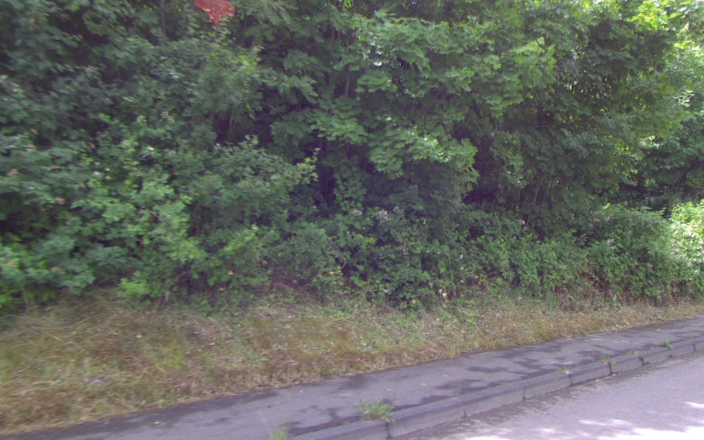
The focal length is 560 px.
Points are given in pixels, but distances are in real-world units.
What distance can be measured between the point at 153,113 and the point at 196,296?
2022 mm

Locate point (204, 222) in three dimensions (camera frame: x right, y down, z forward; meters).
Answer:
(-1.72, 0.03, 6.58)

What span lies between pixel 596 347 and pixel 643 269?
16.4 feet

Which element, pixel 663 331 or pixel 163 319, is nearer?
pixel 163 319

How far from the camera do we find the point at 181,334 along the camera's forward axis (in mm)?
5723

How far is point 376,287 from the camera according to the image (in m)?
8.09

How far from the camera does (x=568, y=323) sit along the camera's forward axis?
9.71m

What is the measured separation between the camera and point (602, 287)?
467 inches

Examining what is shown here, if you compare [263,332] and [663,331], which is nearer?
[263,332]

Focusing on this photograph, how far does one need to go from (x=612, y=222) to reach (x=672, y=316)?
7.60ft

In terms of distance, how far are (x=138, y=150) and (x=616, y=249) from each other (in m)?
10.0

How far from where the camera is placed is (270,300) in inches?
278

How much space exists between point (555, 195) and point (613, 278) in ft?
6.72

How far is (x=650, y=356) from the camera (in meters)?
7.85

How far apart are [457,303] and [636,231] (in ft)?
18.3

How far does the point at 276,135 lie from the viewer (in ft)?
26.2

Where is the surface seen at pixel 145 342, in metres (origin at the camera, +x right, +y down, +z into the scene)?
(-2.00, 1.15, 5.41)

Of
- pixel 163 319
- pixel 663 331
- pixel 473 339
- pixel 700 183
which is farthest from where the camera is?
pixel 700 183

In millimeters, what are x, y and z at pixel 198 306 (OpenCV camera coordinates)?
(-1704, 932, 6213)

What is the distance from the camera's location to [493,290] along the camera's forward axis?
31.9 ft

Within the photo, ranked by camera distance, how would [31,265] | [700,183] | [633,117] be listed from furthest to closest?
[700,183] > [633,117] > [31,265]

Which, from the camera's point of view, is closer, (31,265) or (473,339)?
(31,265)

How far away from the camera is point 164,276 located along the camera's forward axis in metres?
6.02
